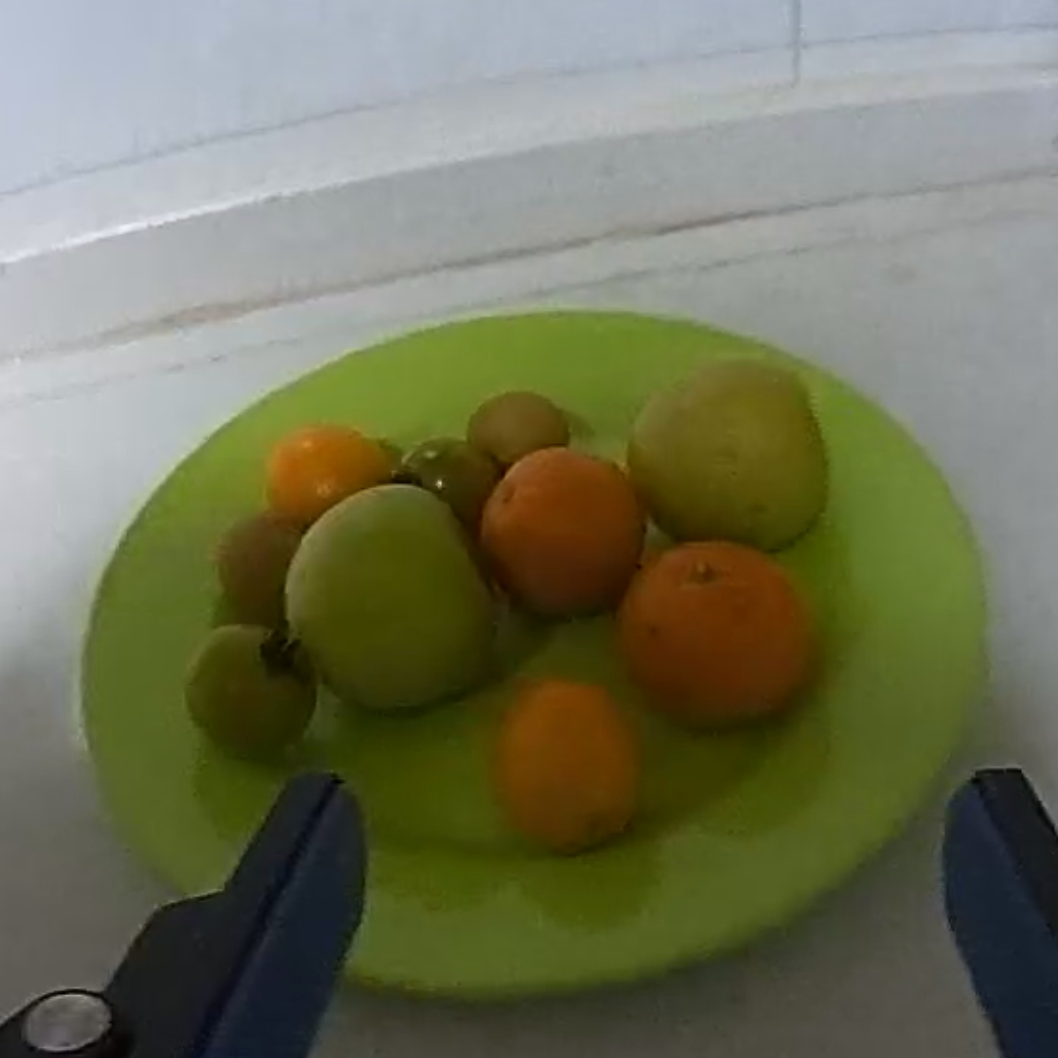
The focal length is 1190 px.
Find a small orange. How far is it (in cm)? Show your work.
Location: (569, 763)
Edge pixels: (564, 678), (564, 853)
Apparent size = 853 − 678 = 175 px
Physical size ≈ 3.6 cm
Distance from the camera = focal length × physical size ÷ apparent size = 1190 × 3.6 ÷ 175 = 24.5 cm
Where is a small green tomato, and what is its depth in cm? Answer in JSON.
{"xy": [248, 690], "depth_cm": 24.6}
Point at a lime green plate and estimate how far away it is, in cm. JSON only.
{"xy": [888, 690], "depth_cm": 25.5}
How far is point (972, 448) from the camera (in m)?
0.344
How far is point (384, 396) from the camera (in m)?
0.349
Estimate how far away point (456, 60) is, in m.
0.404
